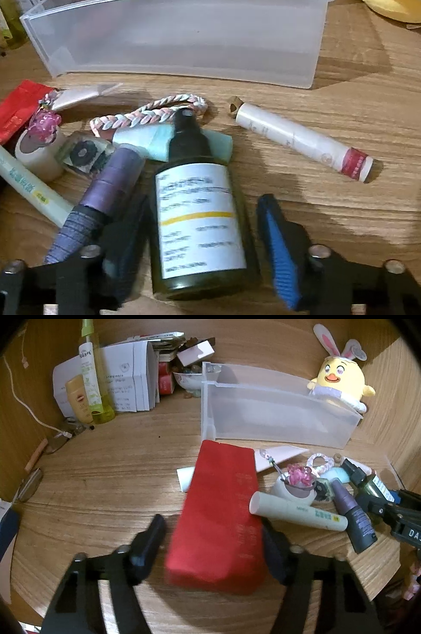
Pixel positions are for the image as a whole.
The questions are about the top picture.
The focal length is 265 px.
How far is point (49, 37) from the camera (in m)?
0.20
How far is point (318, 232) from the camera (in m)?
0.11
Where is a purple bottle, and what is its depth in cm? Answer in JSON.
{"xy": [101, 203], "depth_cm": 11.8}
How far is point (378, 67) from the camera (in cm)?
18.5
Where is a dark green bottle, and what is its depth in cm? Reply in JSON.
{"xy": [199, 225], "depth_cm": 8.5}
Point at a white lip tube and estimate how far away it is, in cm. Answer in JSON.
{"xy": [302, 143], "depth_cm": 13.7}
